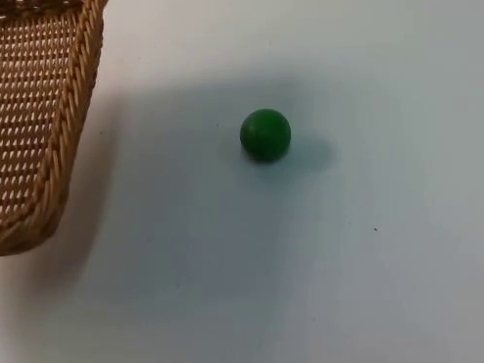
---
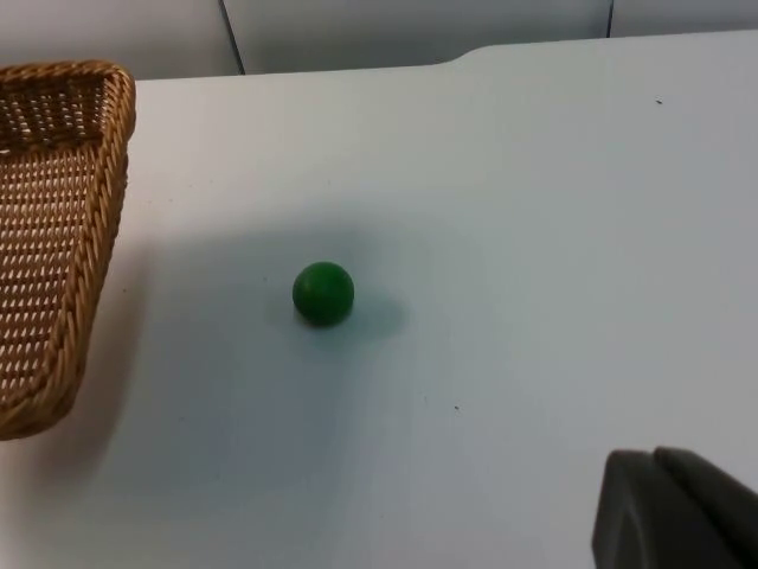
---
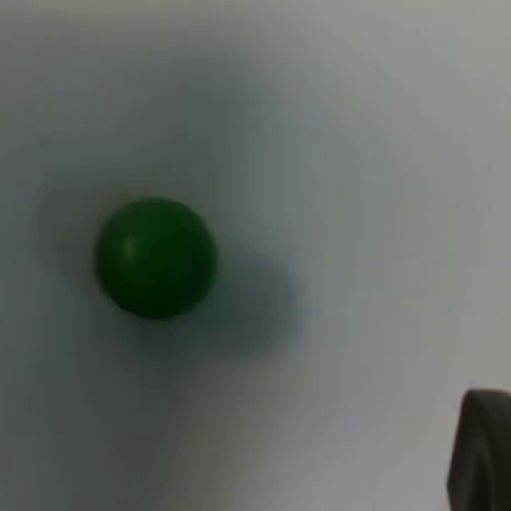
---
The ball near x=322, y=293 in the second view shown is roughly 1.7in across.
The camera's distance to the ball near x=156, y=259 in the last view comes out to 9.9in.
